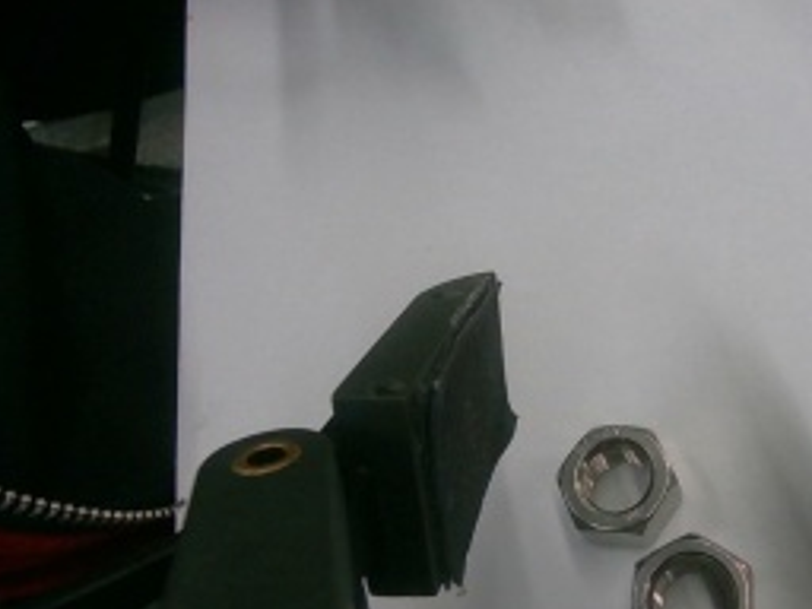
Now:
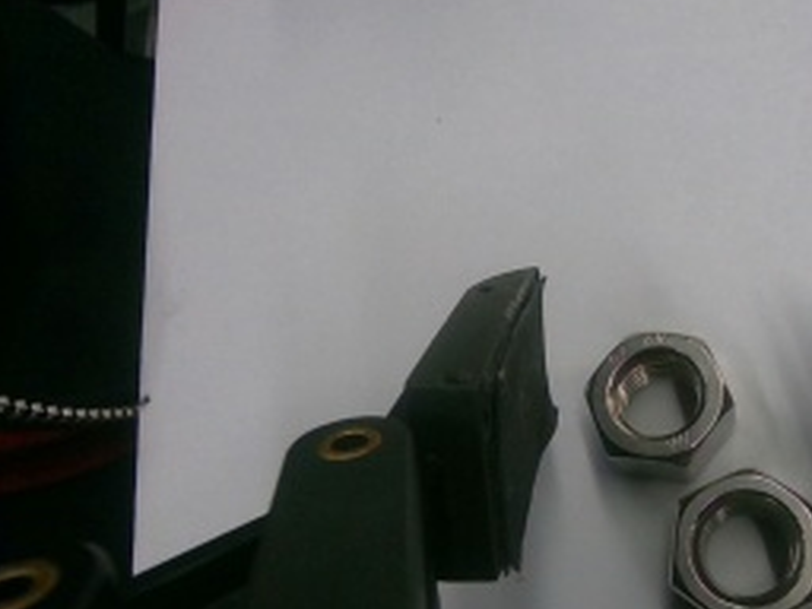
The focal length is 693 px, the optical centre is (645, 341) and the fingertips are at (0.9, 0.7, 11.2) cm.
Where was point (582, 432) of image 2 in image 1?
[556, 512]
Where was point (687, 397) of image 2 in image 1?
[642, 479]
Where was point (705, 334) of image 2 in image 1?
[660, 424]
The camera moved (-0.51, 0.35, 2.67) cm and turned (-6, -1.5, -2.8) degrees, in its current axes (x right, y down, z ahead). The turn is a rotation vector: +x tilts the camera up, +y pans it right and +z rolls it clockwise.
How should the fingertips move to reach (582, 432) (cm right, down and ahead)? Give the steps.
In image 1: (556, 512)
Lens distortion: small, but the point shifts too little to triangulate reliably
Depth by eye ≈ 11.8 cm
Right of the camera = (x - centre x) × depth / focal length = (582 - 645) × 11.8 / 693 = -1.1 cm
Down from the camera = (y - centre y) × depth / focal length = (432 - 341) × 11.8 / 693 = 1.5 cm
Offset = (right, down, depth) - fingertips = (-1.1, 1.5, 11.8) - (0.9, 0.7, 11.2) = (-2.0, 0.8, 0.6) cm
Would closing now pinch that exact spot? maybe
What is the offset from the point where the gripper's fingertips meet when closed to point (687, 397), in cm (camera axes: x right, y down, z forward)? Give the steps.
In image 1: (642, 479)
Lens distortion: small
Corrected for the turn = (642, 479) rotated by (6, 1.5, 2.8) degrees = (655, 405)
Shift in x = 655 - 687 = -32 px
Pixels from centre = 655 - 645 = 10 px
Depth = (focal length × move right - pixels from centre × move ahead) / shift = (693 × (-0.51) - 10 × 2.67) / (-32) = (-353.43 - 26.7) / (-32) = -380.13 / (-32) = 11.9 cm
Right of the camera = (x - centre x) × depth / focal length = (687 - 645) × 11.9 / 693 = 0.7 cm
Down from the camera = (y - centre y) × depth / focal length = (397 - 341) × 11.9 / 693 = 1.0 cm
Offset = (right, down, depth) - fingertips = (0.7, 1.0, 11.9) - (0.9, 0.7, 11.2) = (-0.2, 0.3, 0.7) cm
Would closing now pinch that exact spot? maybe
